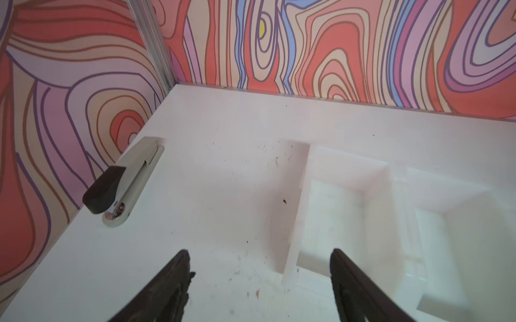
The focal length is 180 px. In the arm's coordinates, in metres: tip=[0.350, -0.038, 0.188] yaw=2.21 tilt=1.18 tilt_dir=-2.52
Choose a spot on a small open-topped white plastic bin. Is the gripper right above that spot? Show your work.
Small open-topped white plastic bin: at (420, 260)
Where the gripper would land: (253, 299)
Offset right in the image ≈ 0.168 m
Offset up in the image ≈ 0.021 m
Image right, in the arm's axes = (cos(yaw), sin(yaw)) = (cos(2.21), sin(2.21)) = (-0.597, 0.803)
Image up, in the arm's axes = (-sin(yaw), cos(yaw)) = (-0.803, -0.597)
Move = offset right * image right + offset up * image up = 0.168 * (-0.597, 0.803) + 0.021 * (-0.803, -0.597) = (-0.117, 0.122) m
Goal = tip + move = (0.350, -0.038) + (-0.117, 0.122) = (0.233, 0.084) m
Length of the move = sqrt((-0.117)^2 + 0.122^2) = 0.169 m
Lined up (within 0.02 m)? 0.169 >= 0.02, so no
